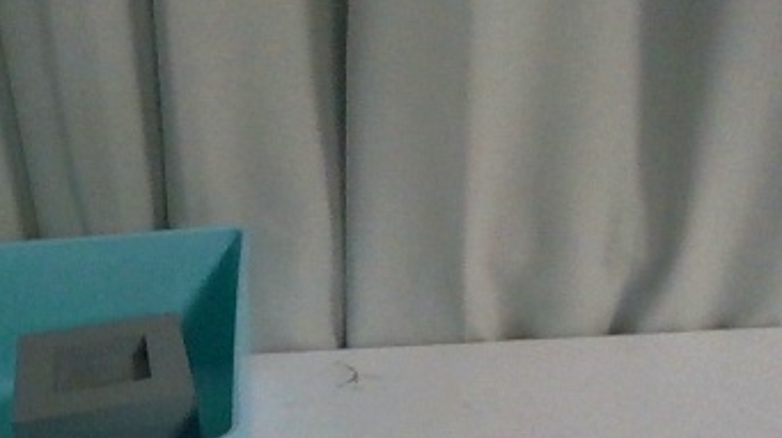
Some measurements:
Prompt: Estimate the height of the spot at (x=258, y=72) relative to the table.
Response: 0.196 m

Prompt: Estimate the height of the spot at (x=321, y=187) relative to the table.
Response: 0.119 m

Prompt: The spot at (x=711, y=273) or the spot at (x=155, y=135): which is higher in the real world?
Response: The spot at (x=155, y=135)

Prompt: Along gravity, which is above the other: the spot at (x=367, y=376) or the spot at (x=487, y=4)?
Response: The spot at (x=487, y=4)

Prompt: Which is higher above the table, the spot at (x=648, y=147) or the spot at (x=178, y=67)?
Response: The spot at (x=178, y=67)

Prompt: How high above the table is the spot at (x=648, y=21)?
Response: 0.216 m

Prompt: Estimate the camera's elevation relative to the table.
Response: 0.342 m

